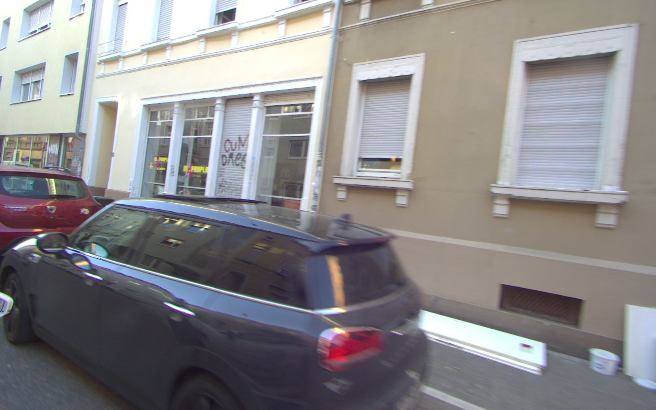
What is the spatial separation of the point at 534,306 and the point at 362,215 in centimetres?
277

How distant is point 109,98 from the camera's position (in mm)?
10656

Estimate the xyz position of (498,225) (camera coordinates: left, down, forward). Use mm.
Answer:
(-2348, 154, 4682)

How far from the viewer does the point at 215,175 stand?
8.07 m

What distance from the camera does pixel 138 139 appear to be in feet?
31.8

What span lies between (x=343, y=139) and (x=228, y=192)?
10.6ft

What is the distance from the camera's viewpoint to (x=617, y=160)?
4.03 meters

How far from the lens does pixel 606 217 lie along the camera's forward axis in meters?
4.05

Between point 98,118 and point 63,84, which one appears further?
point 63,84

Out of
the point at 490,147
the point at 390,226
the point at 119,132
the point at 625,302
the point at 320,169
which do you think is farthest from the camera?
the point at 119,132

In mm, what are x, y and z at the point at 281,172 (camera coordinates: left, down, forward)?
(1885, -1570, 13133)

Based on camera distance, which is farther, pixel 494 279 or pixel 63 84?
pixel 63 84

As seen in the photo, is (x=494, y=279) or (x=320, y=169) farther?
(x=320, y=169)

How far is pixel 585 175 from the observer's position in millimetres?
4339

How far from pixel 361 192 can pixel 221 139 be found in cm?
410

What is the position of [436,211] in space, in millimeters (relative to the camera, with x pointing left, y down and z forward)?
(-1634, -42, 5137)

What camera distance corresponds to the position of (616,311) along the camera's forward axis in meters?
3.89

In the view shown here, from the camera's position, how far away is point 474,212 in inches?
191

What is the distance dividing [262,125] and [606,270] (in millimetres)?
6412

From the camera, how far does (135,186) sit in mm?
9784

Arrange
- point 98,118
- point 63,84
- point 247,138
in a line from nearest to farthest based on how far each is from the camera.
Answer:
point 247,138 → point 98,118 → point 63,84

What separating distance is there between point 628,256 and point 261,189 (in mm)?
6355

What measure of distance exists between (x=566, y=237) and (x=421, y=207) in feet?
6.23
